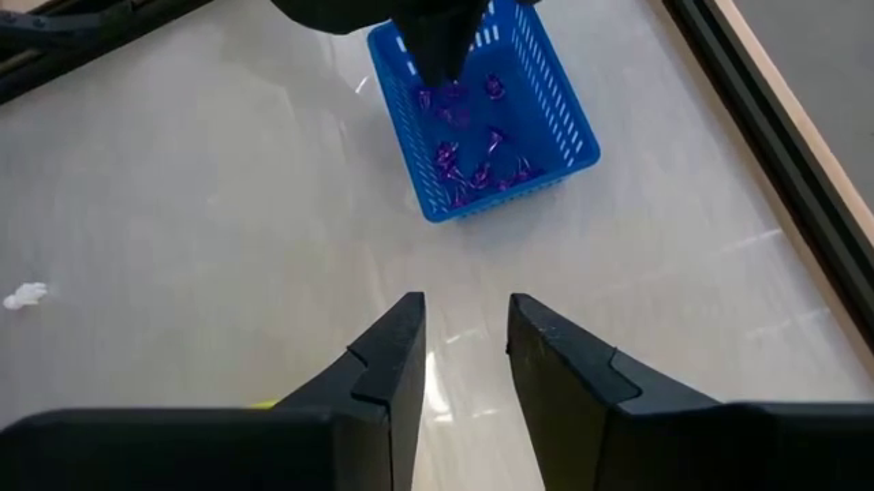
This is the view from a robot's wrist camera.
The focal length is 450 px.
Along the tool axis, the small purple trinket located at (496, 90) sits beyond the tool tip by 27.0 cm.
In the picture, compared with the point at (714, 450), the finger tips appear higher.
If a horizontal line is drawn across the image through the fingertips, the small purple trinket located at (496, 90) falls above it.
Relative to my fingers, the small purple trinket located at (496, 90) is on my right.
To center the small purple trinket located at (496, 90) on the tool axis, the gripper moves 3.7 cm right and 4.5 cm up.
